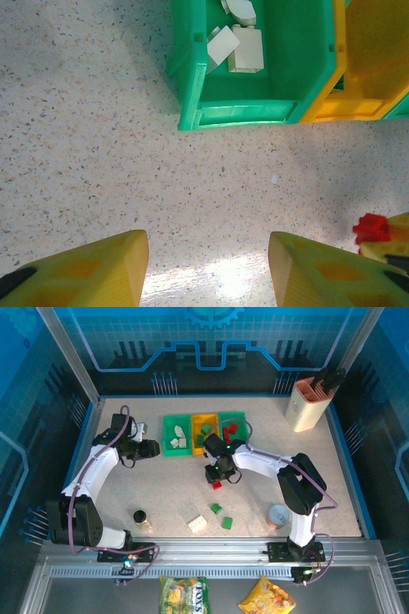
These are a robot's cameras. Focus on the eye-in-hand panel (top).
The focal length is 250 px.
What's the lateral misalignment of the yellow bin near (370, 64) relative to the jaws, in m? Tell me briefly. From here, 0.187 m to the right.
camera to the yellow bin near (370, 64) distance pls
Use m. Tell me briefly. The depth is 0.285 m.
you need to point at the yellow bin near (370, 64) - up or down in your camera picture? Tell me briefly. It has to go up to point at the yellow bin near (370, 64).
